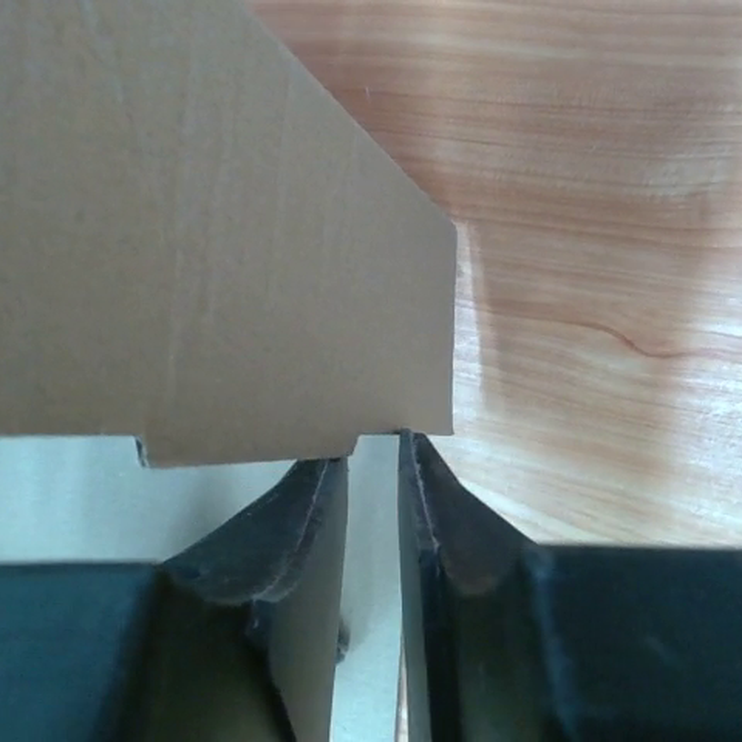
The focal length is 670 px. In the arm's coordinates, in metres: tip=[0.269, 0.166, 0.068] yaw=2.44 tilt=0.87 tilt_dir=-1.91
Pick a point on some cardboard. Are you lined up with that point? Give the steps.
Cardboard: at (79, 232)
Spot straight below the gripper: (425, 413)
Error right in the image ≈ 0.012 m, after correcting for the viewing angle (in raw pixels, the point is left of the landing spot)
Error up in the image ≈ 0.038 m
Image right, in the arm's axes = (cos(yaw), sin(yaw)) = (cos(2.44), sin(2.44)) = (-0.764, 0.645)
Image up, in the arm's axes = (-sin(yaw), cos(yaw)) = (-0.645, -0.764)
Move = error right × image right + error up × image up = 0.012 × (-0.764, 0.645) + 0.038 × (-0.645, -0.764) = (-0.034, -0.021) m
Target = tip + move = (0.269, 0.166) + (-0.034, -0.021) = (0.235, 0.145) m
Length of the move = √((-0.034)² + (-0.021)²) = 0.040 m
Lined up (within 0.02 m)? 0.040 ≥ 0.02, so no
